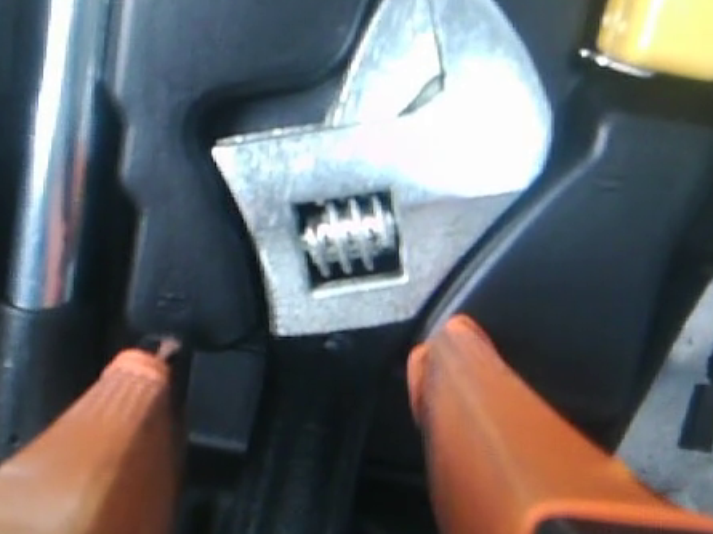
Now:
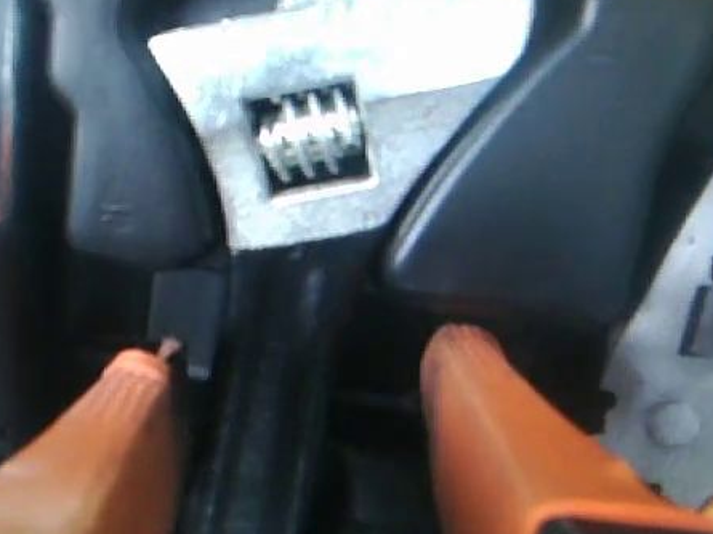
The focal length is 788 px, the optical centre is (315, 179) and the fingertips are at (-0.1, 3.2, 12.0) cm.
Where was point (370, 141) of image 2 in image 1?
[404, 243]
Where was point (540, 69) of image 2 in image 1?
[556, 187]
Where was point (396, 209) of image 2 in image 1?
[424, 304]
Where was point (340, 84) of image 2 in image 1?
[379, 192]
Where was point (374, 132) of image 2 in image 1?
[407, 235]
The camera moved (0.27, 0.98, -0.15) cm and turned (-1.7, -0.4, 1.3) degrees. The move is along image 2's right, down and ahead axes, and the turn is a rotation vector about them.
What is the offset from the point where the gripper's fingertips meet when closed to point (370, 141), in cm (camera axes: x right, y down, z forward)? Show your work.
In image 1: (404, 243)
Lens distortion: small
Without the rotation = (404, 243) rotated by (1.7, 0.4, -1.3) degrees = (411, 217)
Parallax in y = 217 − 141 = 76 px
Pixels from centre = 217 − 179 = 38 px
Depth = (focal length × move down − pixels from centre × move ahead) / parallax = (788 × 0.98 − 38 × (-0.15)) / 76 = (772.24 − (-5.7)) / 76 = 777.94 / 76 = 10.2 cm
Right of the camera = (x − centre x) × depth / focal length = (370 − 315) × 10.2 / 788 = 0.7 cm
Down from the camera = (y − centre y) × depth / focal length = (141 − 179) × 10.2 / 788 = -0.5 cm
Offset = (right, down, depth) − fingertips = (0.7, -0.5, 10.2) − (-0.1, 3.2, 12.0) = (0.8, -3.7, -1.8) cm
Would the fingertips close on that exact spot? no
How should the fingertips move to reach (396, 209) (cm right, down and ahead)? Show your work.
In image 1: (424, 304)
Lens distortion: small
Without the rotation = (424, 304) rotated by (1.7, 0.4, -1.3) degrees = (432, 278)
Parallax in y = 278 − 209 = 69 px
Pixels from centre = 278 − 179 = 99 px
Depth = (focal length × move down − pixels from centre × move ahead) / parallax = (788 × 0.98 − 99 × (-0.15)) / 69 = (772.24 − (-14.85)) / 69 = 787.09 / 69 = 11.4 cm
Right of the camera = (x − centre x) × depth / focal length = (396 − 315) × 11.4 / 788 = 1.2 cm
Down from the camera = (y − centre y) × depth / focal length = (209 − 179) × 11.4 / 788 = 0.4 cm
Offset = (right, down, depth) − fingertips = (1.2, 0.4, 11.4) − (-0.1, 3.2, 12.0) = (1.3, -2.8, -0.6) cm
Would the fingertips close on that exact spot? no
